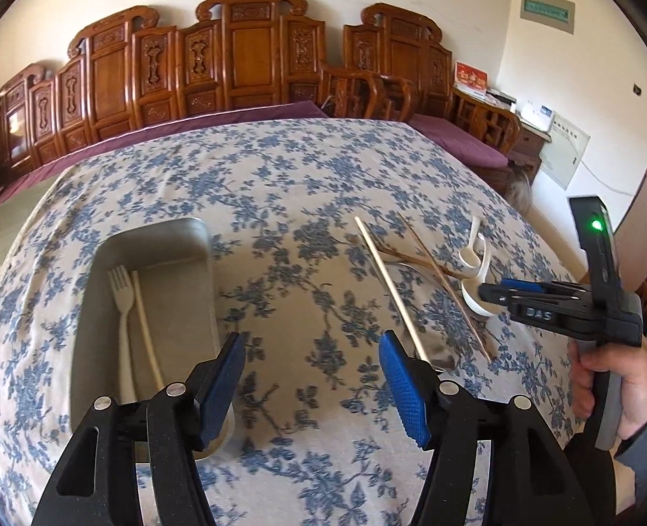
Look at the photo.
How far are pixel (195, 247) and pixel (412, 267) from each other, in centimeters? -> 23.3cm
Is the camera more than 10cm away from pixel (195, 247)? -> yes
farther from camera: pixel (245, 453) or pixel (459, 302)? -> pixel (459, 302)
